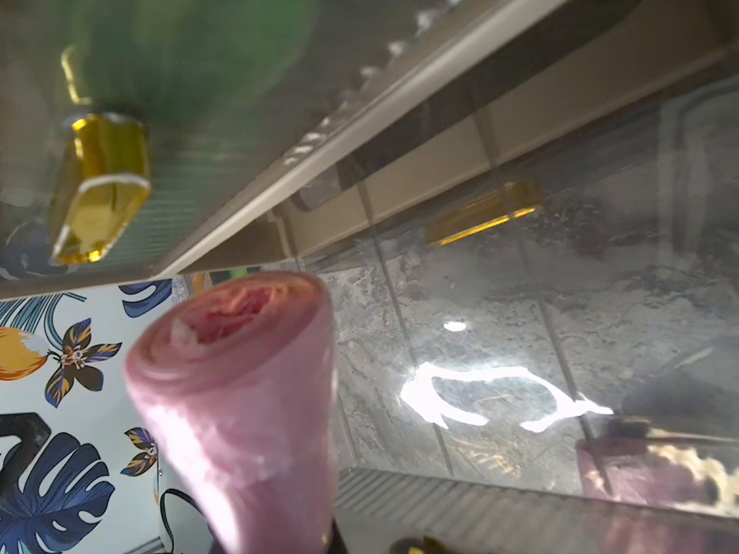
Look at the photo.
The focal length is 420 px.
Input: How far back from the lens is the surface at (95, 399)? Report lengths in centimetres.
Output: Close to 55.0 cm.
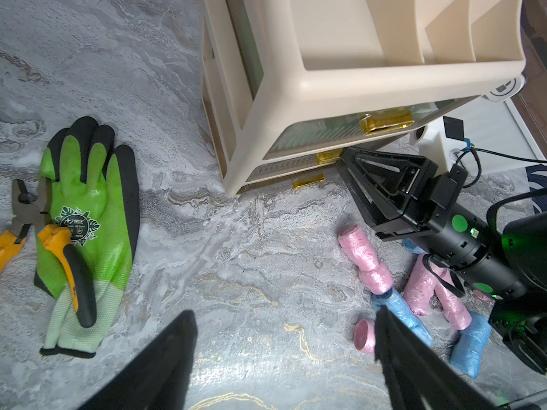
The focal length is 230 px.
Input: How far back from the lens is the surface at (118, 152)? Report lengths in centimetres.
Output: Close to 28.6 cm.
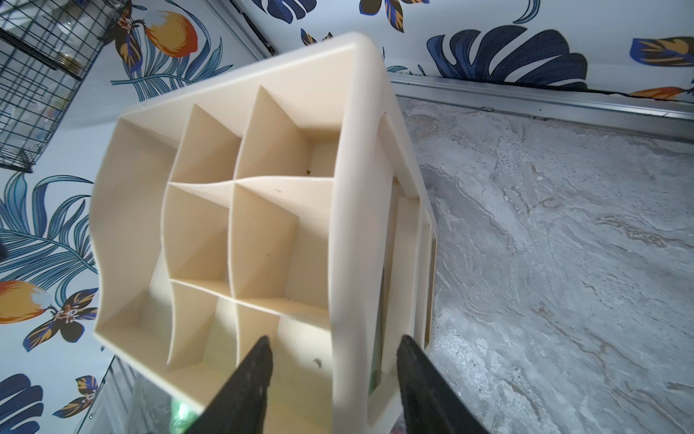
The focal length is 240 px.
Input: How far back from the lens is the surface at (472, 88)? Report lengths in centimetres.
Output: Close to 36.2 cm.
